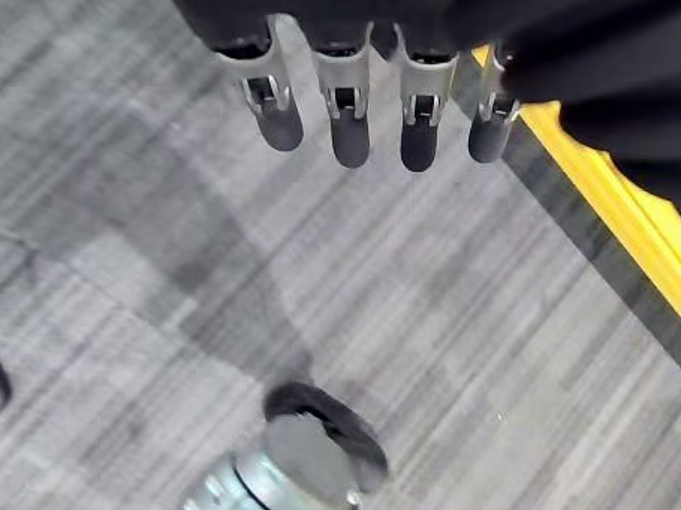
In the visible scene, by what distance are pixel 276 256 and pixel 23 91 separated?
0.327m

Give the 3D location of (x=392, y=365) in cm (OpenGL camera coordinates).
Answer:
(7.5, -15.7, -64.8)

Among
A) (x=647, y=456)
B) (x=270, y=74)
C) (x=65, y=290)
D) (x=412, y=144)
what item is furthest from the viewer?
(x=647, y=456)

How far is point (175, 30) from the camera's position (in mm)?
597

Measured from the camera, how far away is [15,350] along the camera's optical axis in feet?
1.890

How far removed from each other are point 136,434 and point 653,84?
0.647m

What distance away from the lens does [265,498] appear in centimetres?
31.0

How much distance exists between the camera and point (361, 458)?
580 mm

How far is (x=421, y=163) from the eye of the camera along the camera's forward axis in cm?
18.8

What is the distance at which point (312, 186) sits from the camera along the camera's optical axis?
0.622 metres

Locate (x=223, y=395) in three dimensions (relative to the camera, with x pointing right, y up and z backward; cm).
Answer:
(-14.7, -18.1, -61.3)

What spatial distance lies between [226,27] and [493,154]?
0.123 meters

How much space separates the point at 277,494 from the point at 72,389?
0.383 m

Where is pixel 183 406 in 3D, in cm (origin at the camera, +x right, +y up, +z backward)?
(-19.4, -19.0, -60.5)

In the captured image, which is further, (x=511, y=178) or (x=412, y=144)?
(x=511, y=178)

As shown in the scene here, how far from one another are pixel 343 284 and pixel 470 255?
0.190m

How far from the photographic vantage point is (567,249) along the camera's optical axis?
68.5cm

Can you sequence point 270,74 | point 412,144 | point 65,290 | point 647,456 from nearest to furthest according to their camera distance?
point 270,74 → point 412,144 → point 65,290 → point 647,456

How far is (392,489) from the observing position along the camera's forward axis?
65.3 centimetres

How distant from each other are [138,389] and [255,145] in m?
0.331

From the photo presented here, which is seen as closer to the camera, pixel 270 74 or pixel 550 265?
pixel 270 74

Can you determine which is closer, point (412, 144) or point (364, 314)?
point (412, 144)

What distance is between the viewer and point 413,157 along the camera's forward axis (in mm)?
187
